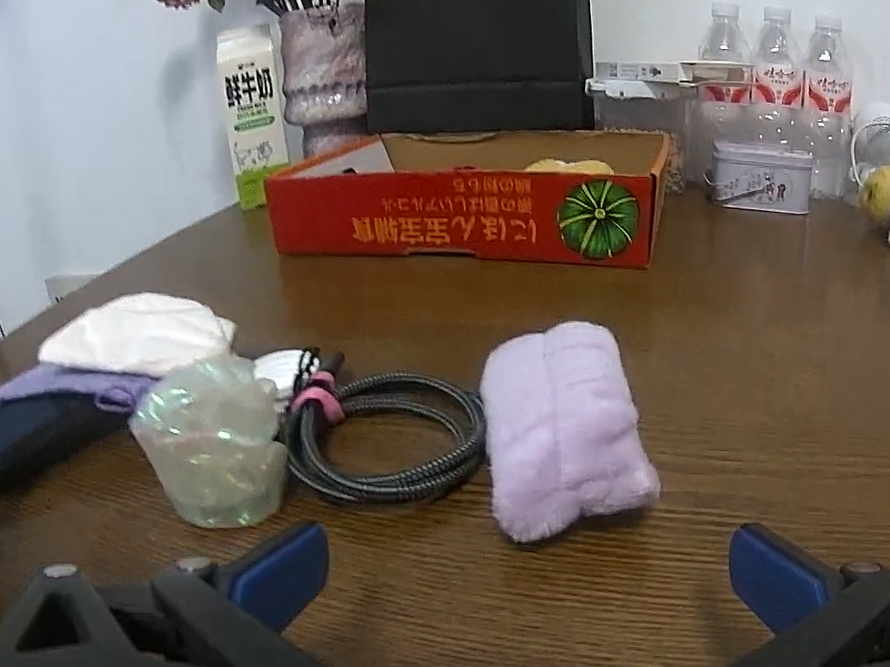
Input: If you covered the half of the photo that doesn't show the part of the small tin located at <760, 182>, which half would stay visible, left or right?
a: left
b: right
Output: b: right
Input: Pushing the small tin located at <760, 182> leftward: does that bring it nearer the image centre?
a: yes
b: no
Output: a: yes
